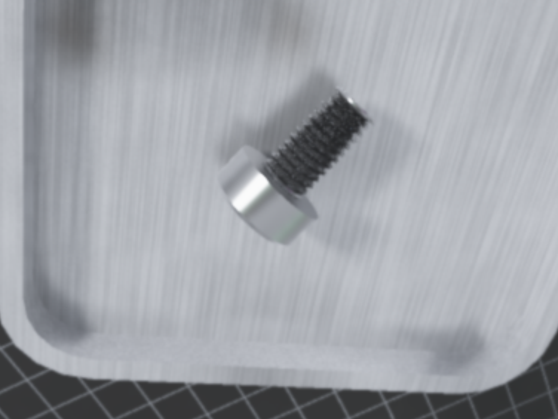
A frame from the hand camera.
closest between the surface at (x=540, y=302) and the tray at pixel (x=251, y=28) = tray at pixel (x=251, y=28)
the bolt at pixel (x=291, y=171) depth (centimetres) = 17.3
the surface at (x=540, y=302) distance from the bolt at pixel (x=291, y=171) (centimetres) = 11.0
depth of the surface at (x=385, y=27) (centimetres) = 18.1
the surface at (x=186, y=195) z distance from camera (centimetres) = 19.4
distance from the surface at (x=183, y=407) to the surface at (x=385, y=27) (centimetres) = 15.5
the tray at pixel (x=251, y=28) → the surface at (x=186, y=195) length (centimetres) = 5.5
